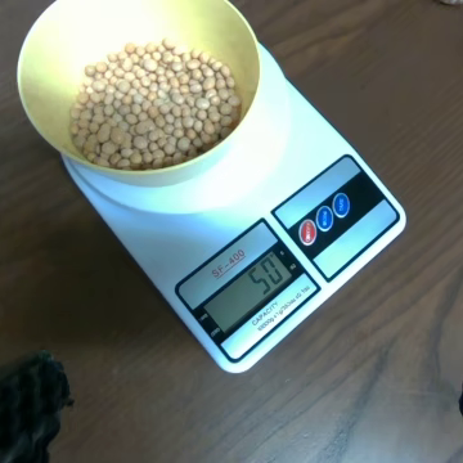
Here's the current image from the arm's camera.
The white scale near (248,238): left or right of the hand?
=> Left.
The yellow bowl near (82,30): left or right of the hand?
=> Left.
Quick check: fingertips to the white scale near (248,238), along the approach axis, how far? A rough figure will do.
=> 152 mm.
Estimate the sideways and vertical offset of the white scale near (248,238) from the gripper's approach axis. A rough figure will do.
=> 12 mm left, 41 mm down.
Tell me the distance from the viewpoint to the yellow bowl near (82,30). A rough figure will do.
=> 229 mm.
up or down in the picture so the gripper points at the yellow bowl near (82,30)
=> Up.
